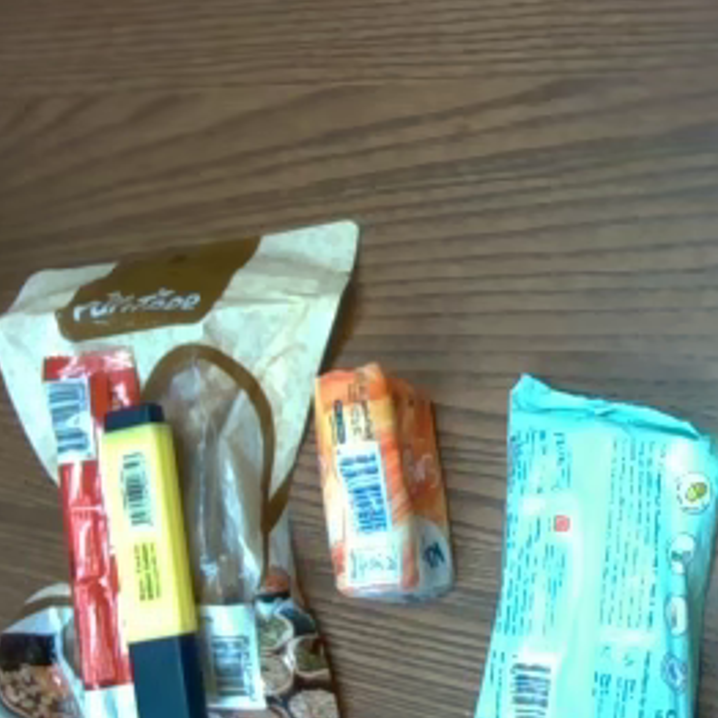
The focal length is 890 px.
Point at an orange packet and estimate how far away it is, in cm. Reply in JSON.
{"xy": [387, 513], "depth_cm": 28.4}
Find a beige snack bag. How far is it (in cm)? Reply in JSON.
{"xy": [217, 308], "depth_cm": 32.6}
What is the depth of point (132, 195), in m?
0.400
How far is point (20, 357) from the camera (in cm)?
35.7
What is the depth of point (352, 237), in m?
0.355
